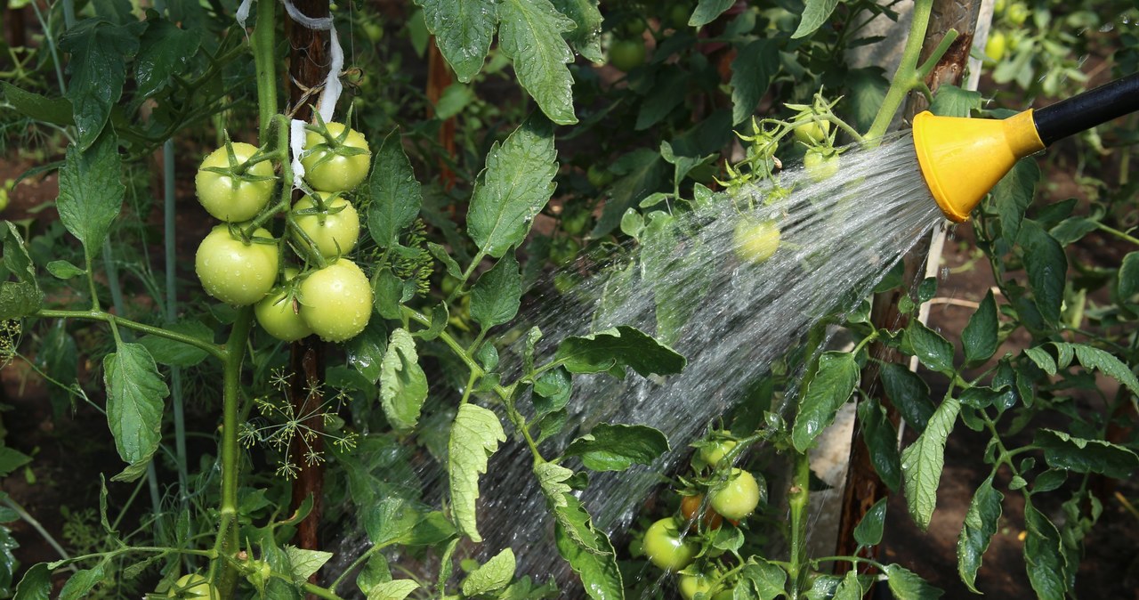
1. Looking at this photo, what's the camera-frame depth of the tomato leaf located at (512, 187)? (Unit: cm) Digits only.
118.9
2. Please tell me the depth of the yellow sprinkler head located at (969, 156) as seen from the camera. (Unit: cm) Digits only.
121.6
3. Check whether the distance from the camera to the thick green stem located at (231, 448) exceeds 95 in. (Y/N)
N.
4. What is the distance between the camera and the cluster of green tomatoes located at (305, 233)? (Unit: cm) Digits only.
110.4
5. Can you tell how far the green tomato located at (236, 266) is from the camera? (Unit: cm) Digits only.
110.3
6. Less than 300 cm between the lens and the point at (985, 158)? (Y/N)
Y.
